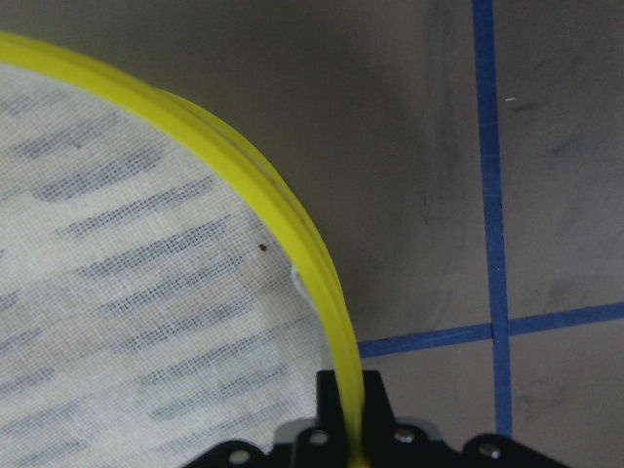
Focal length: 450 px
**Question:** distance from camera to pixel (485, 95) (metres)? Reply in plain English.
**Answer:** 0.225 metres.

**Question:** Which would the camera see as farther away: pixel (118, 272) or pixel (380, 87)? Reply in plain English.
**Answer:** I think pixel (380, 87).

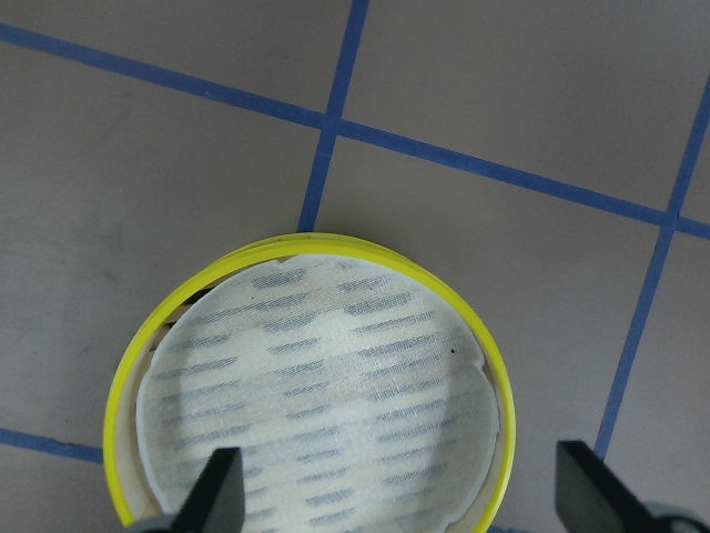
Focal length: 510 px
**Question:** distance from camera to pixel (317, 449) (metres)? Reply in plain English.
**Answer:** 0.312 metres.

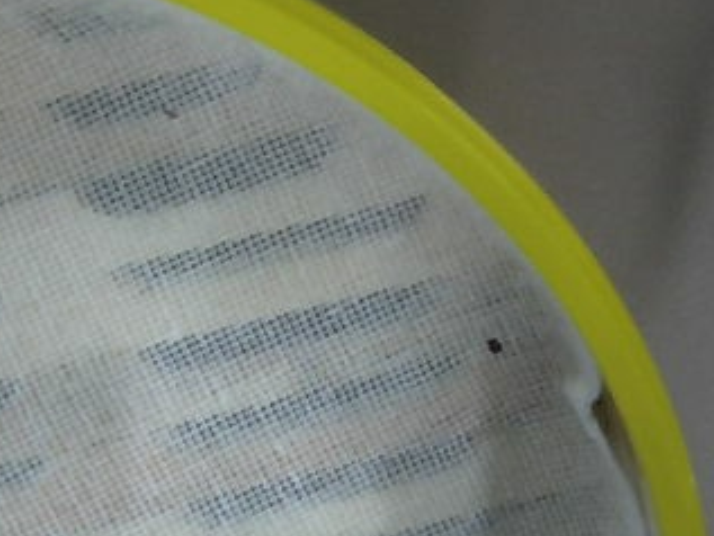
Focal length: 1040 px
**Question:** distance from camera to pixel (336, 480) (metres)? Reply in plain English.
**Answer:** 0.178 metres.

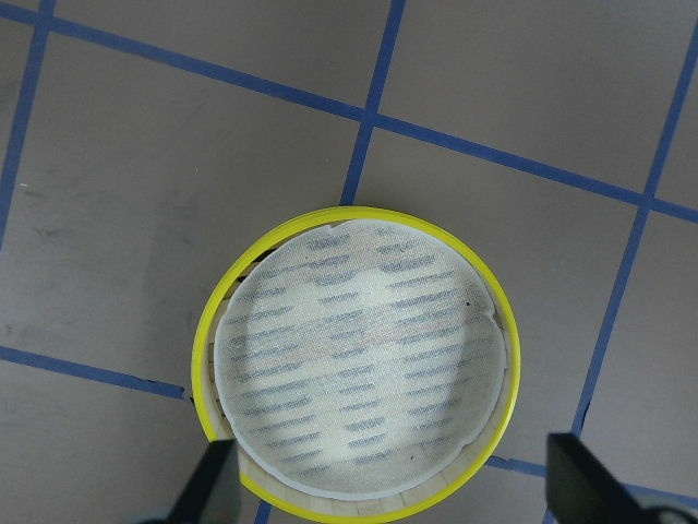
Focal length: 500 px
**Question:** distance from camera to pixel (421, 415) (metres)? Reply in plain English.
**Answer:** 0.380 metres.

